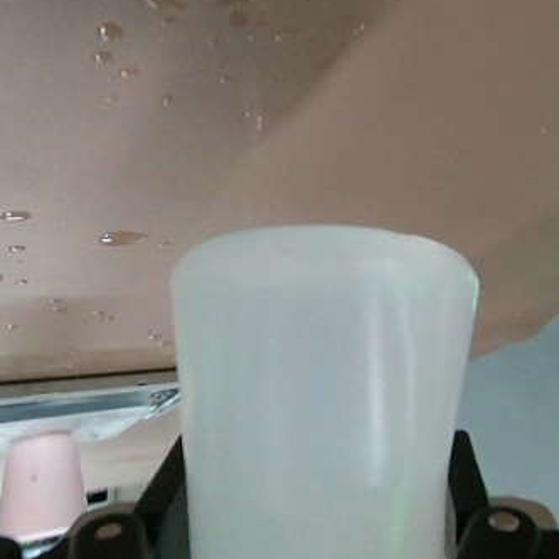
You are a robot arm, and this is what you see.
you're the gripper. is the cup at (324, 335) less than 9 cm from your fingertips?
yes
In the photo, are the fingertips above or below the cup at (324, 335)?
below
